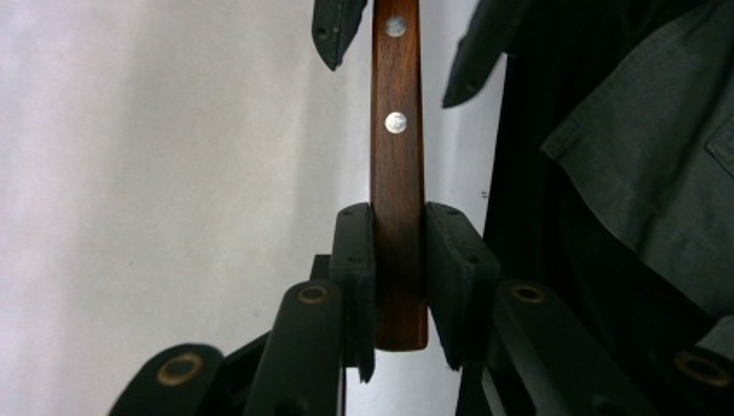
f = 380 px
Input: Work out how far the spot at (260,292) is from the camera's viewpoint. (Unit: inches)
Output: about 6.2 inches
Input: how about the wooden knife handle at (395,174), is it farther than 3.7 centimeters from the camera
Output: yes
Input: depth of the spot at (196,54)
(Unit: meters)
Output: about 0.159 meters
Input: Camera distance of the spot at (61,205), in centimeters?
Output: about 15.7 centimeters
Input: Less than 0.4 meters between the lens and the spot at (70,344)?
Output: yes
